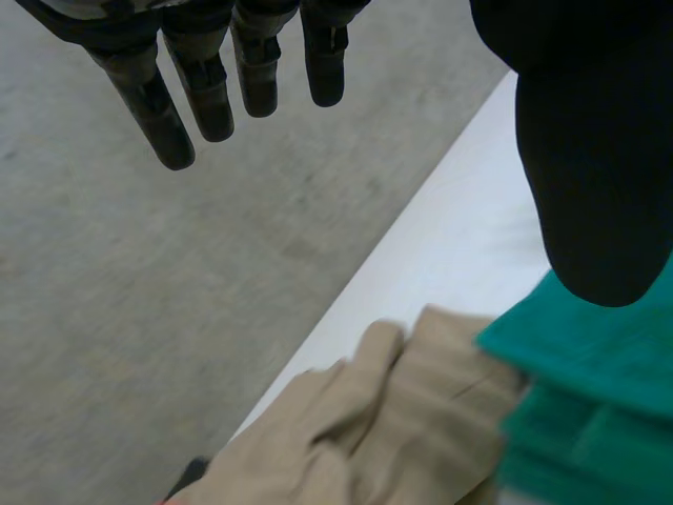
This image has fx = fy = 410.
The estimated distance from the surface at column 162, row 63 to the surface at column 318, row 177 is 295 mm.
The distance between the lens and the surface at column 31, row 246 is 554 mm.
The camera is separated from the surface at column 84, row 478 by 562 mm.
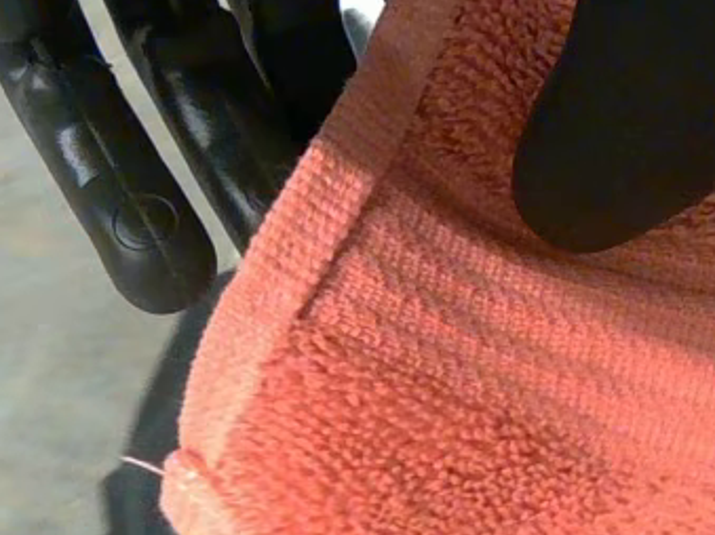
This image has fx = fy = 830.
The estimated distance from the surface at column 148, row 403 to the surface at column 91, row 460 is 162 mm.
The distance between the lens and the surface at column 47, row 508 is 625 mm.
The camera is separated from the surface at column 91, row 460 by 629 mm.
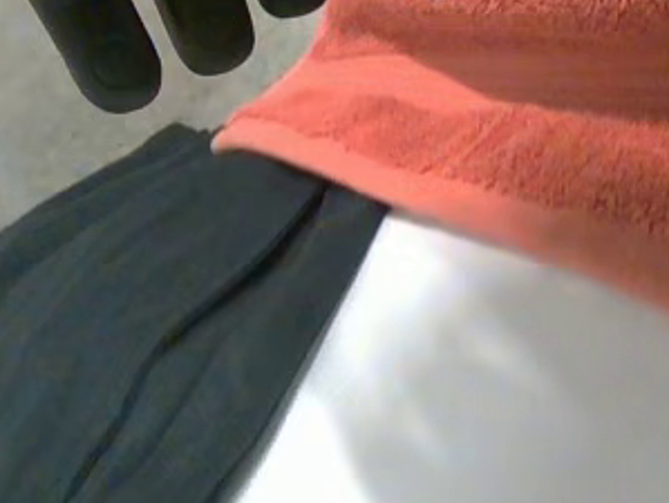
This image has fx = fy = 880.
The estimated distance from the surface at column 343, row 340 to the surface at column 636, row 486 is 113 mm.
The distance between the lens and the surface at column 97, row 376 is 264 mm.
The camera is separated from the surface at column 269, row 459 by 221 mm.
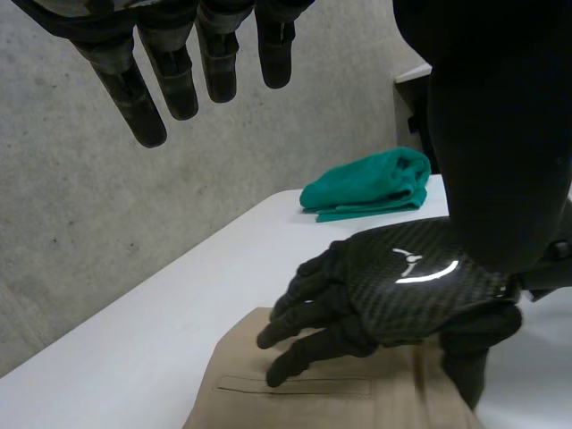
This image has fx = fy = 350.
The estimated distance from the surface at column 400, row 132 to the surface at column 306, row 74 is 744 mm.
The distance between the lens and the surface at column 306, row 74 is 1136 mm.
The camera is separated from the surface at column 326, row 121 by 1221 mm.
